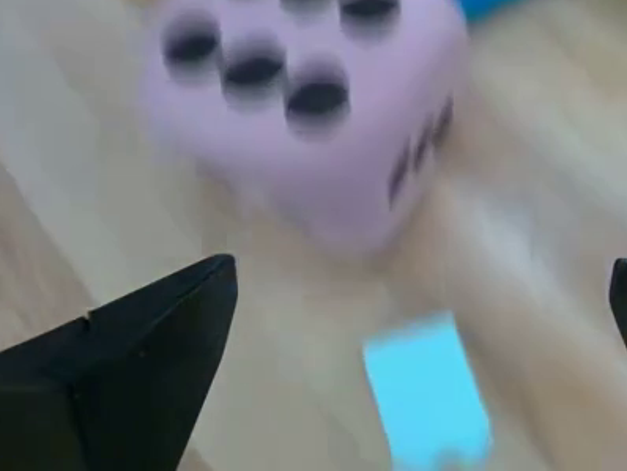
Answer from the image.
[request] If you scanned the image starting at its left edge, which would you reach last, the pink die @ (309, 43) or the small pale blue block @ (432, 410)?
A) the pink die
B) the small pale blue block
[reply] B)
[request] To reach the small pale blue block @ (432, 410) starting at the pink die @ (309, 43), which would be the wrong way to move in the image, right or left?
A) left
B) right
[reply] A)
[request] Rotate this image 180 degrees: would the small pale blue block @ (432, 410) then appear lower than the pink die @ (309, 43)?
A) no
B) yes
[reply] A)
